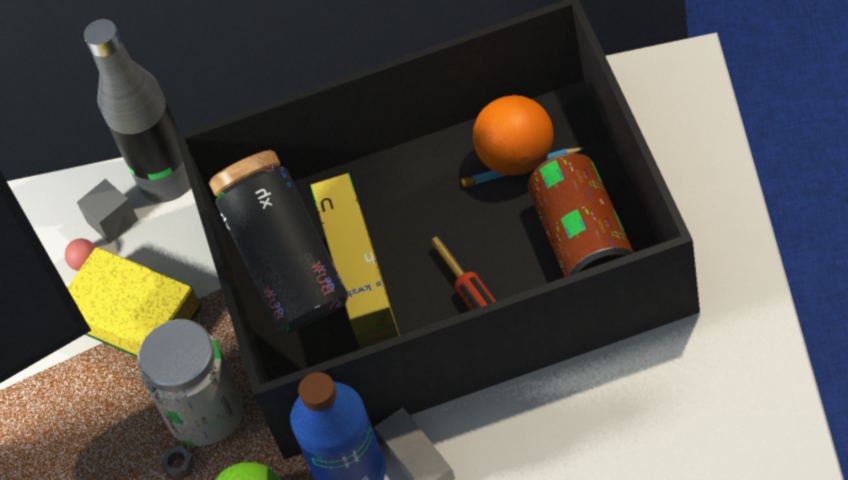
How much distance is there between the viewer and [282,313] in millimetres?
1811

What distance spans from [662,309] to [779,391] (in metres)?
0.13

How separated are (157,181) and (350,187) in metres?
0.22

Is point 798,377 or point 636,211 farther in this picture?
point 636,211

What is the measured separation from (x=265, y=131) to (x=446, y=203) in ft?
0.61

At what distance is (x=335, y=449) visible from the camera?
1757mm

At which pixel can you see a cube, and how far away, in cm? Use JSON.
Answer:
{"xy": [107, 211], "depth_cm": 202.0}

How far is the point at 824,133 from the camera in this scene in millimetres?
2745

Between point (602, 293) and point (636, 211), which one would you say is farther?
point (636, 211)

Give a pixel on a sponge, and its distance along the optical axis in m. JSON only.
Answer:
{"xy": [128, 300], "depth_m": 1.954}

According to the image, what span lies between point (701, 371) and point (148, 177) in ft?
1.88

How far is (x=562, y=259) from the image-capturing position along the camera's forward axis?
1.89 m

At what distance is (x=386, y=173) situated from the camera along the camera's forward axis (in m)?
2.03

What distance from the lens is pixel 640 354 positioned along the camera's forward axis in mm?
1879

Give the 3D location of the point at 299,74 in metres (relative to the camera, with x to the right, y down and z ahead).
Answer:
(-0.148, -0.197, 2.478)

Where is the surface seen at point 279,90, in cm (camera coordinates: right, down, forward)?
(-17.3, -17.9, 249.8)

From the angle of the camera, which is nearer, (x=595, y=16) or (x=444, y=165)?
(x=444, y=165)

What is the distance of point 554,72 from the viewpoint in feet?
6.66

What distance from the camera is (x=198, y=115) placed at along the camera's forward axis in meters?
2.52
